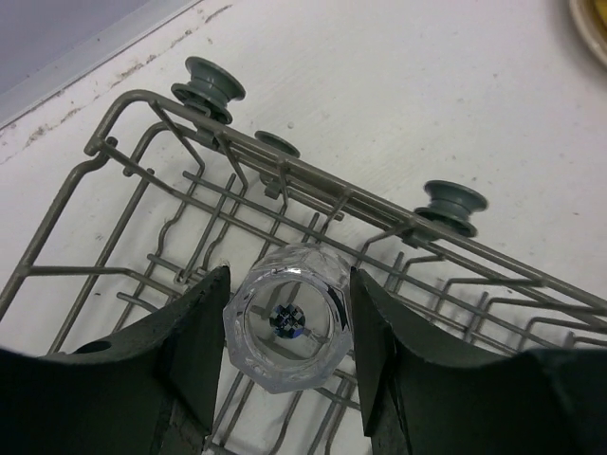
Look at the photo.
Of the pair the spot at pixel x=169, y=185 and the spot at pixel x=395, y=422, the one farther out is the spot at pixel x=169, y=185.
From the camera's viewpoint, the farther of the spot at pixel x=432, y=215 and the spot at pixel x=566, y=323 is the spot at pixel x=566, y=323.
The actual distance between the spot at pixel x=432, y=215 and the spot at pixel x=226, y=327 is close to ten centimetres.
